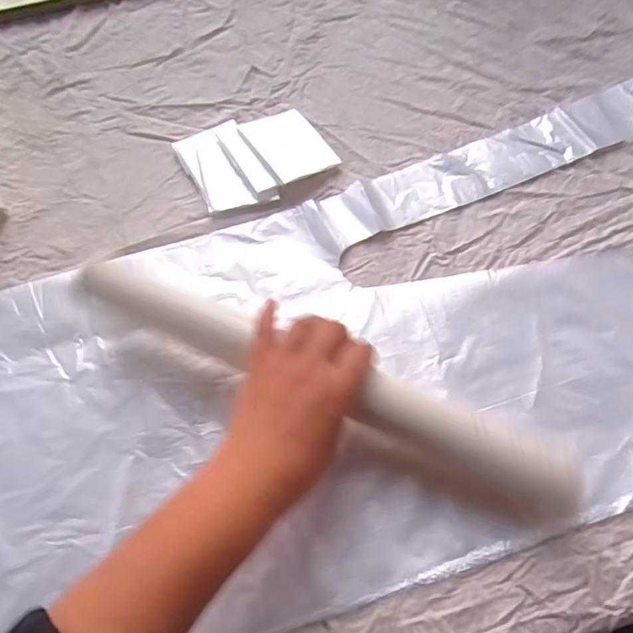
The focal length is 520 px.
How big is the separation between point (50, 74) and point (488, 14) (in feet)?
1.55

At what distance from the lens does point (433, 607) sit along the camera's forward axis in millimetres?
325

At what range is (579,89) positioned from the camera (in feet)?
1.67

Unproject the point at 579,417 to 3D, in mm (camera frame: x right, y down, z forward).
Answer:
(188, 72, 371)

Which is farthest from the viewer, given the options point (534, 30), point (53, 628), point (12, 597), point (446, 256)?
point (534, 30)

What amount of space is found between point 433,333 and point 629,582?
202 millimetres

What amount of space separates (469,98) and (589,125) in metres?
0.11

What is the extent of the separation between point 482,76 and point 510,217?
0.566ft

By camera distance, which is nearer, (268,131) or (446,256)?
(446,256)

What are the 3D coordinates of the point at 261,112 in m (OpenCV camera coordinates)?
(-0.054, -0.201, 0.513)

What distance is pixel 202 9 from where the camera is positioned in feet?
1.91

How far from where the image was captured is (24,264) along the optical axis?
0.44 metres

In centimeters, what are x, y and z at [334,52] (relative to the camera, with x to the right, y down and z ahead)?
(1.9, -27.8, 54.8)

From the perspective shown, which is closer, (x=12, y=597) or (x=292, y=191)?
(x=12, y=597)

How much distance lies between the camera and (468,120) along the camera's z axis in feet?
1.64

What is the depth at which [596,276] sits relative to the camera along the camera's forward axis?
1.368ft

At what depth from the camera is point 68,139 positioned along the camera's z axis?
50.4cm

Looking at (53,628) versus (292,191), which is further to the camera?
(292,191)

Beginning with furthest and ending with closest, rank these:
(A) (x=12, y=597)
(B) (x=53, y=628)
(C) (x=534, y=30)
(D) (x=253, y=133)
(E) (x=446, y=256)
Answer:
(C) (x=534, y=30) → (D) (x=253, y=133) → (E) (x=446, y=256) → (A) (x=12, y=597) → (B) (x=53, y=628)

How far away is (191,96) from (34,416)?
339 millimetres

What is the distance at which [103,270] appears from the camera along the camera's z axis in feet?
1.23

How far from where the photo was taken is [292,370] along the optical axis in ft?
1.03

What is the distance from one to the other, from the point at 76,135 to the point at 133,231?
13.7 cm
